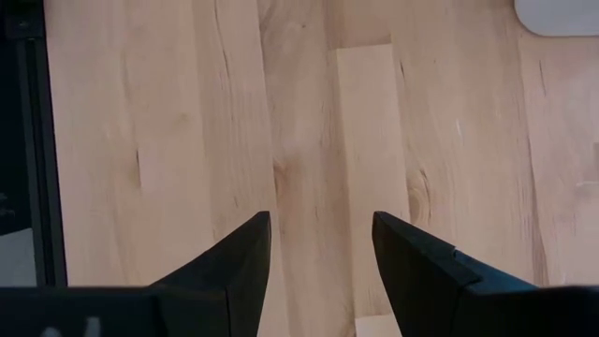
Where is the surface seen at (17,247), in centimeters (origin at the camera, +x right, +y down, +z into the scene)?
(-19.2, 5.3, 20.6)

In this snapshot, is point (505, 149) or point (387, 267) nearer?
point (387, 267)

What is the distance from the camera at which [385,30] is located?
215 millimetres

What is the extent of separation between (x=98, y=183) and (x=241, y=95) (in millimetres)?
115

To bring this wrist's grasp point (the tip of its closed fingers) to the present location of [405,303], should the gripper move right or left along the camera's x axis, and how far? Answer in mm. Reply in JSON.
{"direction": "right", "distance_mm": 19}

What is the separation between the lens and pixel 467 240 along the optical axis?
0.706 feet

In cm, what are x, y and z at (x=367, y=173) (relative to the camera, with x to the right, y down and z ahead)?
(4.8, 0.2, 21.4)

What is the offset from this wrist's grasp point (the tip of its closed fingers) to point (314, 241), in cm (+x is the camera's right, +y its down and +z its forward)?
(0.0, 3.1, 10.3)

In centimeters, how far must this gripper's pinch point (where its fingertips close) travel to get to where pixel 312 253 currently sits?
11.0

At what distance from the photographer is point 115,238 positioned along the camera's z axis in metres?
0.208

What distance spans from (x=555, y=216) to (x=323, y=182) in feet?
0.559

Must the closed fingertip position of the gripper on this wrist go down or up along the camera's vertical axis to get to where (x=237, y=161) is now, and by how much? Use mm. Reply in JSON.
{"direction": "up", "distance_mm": 25}

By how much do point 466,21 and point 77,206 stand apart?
1.001 ft

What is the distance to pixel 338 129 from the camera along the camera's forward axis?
21.3 centimetres

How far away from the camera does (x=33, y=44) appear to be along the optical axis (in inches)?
8.16

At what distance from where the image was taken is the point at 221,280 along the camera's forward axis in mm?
60

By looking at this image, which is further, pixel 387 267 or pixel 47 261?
pixel 47 261

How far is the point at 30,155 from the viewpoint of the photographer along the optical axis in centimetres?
20.7

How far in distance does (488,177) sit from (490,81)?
69 millimetres

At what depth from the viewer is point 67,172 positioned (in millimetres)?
208

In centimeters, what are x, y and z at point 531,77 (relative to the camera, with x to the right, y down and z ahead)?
(16.9, -6.8, 21.8)

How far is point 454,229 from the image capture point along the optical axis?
0.215 metres

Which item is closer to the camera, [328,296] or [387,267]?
[387,267]

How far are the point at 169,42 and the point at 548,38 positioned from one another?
0.272 m

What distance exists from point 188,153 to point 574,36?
11.42 inches
